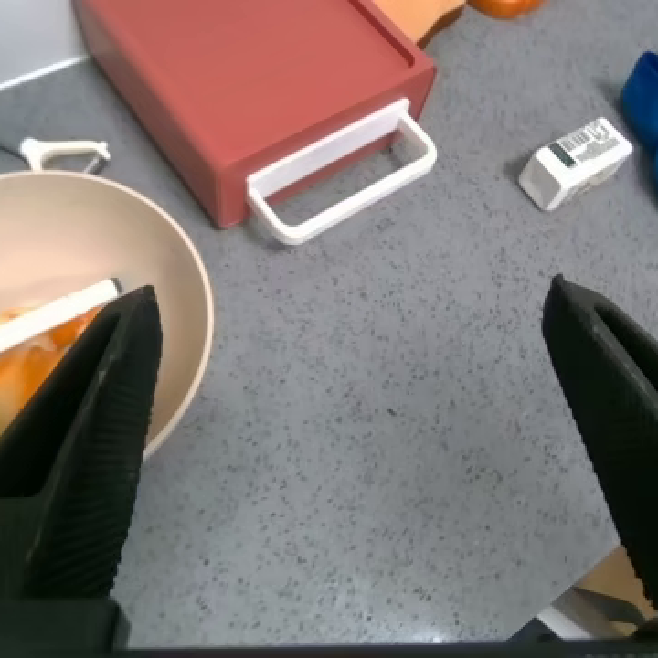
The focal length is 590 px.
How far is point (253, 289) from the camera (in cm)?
44.1
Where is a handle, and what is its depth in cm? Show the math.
Location: (293, 167)
Endpoints: (324, 139), (359, 209)
Size in pixels = √((359 - 324)² + (209 - 139)²) = 78 px
Real size ≈ 5.9 cm
Depth = focal length × real size / size in pixels = 590 × 5.9 / 78 = 44.6 cm
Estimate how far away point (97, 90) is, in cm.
50.2
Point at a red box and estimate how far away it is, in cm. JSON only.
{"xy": [245, 75], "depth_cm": 43.0}
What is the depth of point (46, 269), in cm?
40.0
